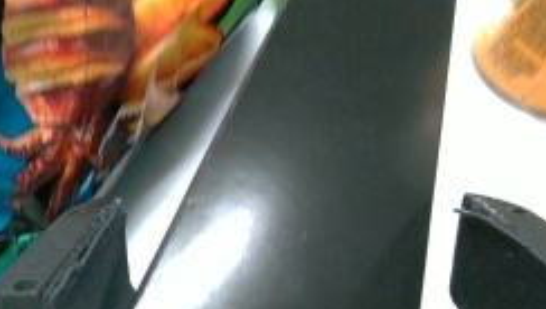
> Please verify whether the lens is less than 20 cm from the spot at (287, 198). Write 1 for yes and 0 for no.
1
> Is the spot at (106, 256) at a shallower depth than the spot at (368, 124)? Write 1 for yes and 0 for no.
1
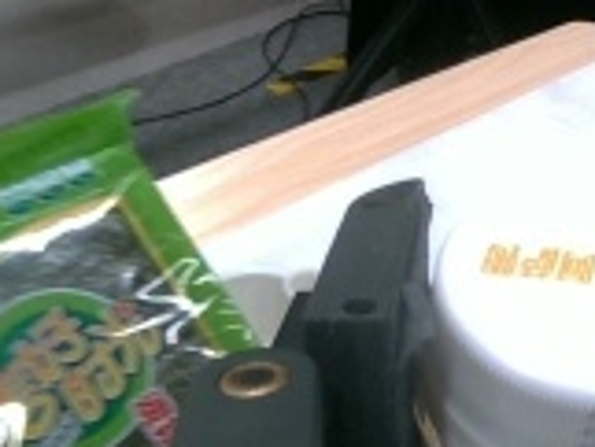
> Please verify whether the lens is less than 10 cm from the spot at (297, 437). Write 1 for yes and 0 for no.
1
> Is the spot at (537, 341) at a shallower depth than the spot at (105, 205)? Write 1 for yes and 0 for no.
1
